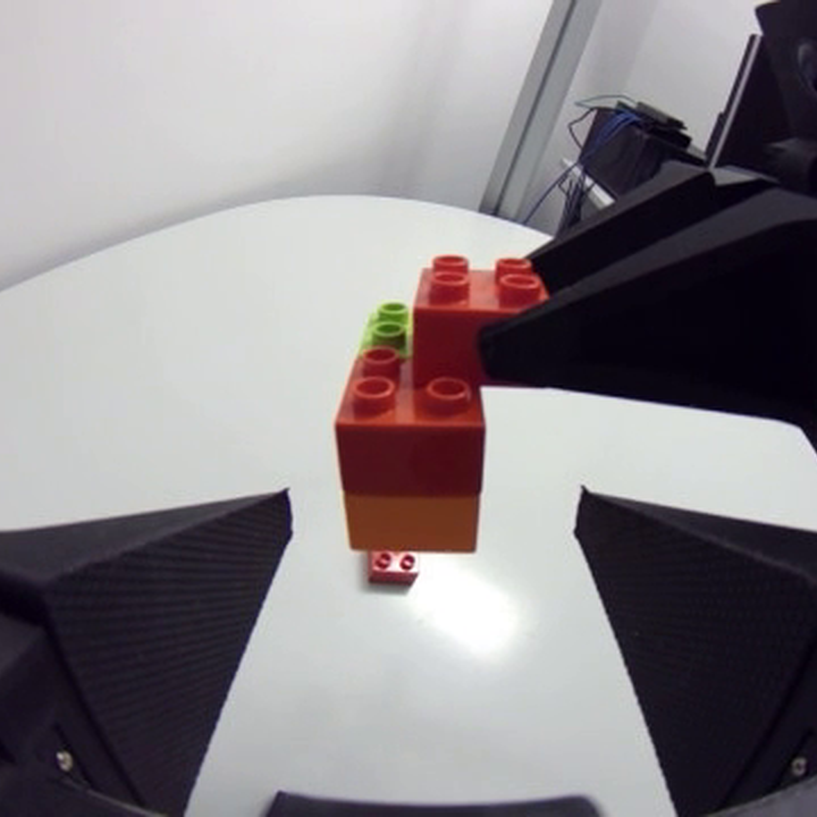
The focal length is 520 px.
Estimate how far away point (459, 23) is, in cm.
80.1
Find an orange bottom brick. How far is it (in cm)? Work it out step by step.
Location: (396, 523)
Endpoints: (348, 523), (477, 523)
Apparent size = 477 - 348 = 129 px
Real size ≈ 3.0 cm
Depth = focal length × real size / apparent size = 520 × 3.0 / 129 = 12.1 cm
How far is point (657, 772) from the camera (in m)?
0.249
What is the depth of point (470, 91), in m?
0.969
